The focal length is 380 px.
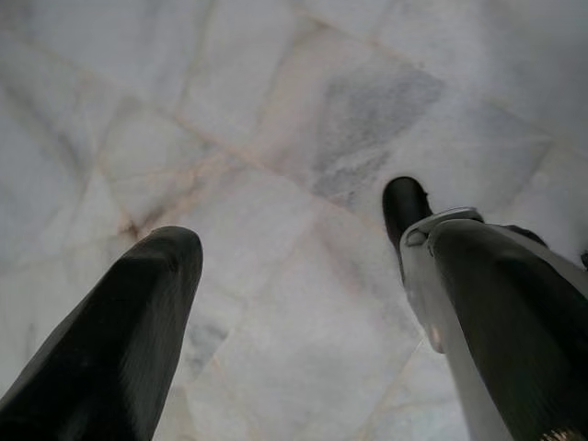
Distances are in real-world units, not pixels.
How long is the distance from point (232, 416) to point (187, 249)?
2.265 feet

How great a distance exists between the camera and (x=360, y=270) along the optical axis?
0.612 metres

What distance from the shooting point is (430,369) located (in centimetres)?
60.6

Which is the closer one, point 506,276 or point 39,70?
point 506,276

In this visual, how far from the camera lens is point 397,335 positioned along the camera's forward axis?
0.611 meters

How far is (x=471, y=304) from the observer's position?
0.082 m

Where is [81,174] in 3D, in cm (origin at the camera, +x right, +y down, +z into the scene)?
(-40.0, -8.6, 69.8)

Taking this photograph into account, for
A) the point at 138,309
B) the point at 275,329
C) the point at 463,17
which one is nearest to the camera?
the point at 138,309

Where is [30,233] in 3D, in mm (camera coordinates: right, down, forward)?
(-530, 26, 747)

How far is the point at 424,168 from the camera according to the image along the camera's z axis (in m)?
0.576

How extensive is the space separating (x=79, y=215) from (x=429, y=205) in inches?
24.89

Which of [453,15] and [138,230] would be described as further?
[138,230]

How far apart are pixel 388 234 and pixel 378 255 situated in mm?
39

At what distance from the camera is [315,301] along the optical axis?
631 mm

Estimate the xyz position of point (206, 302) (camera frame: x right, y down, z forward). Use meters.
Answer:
(-0.156, 0.146, 0.664)

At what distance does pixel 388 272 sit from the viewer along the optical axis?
23.76 inches

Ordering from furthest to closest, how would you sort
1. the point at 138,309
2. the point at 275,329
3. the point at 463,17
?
the point at 275,329 > the point at 463,17 > the point at 138,309

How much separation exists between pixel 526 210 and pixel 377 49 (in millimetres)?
333

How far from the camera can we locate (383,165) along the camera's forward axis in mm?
588

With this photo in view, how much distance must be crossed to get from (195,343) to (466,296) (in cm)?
66.5

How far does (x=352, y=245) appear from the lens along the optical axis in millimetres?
610

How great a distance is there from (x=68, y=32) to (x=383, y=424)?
0.923 meters
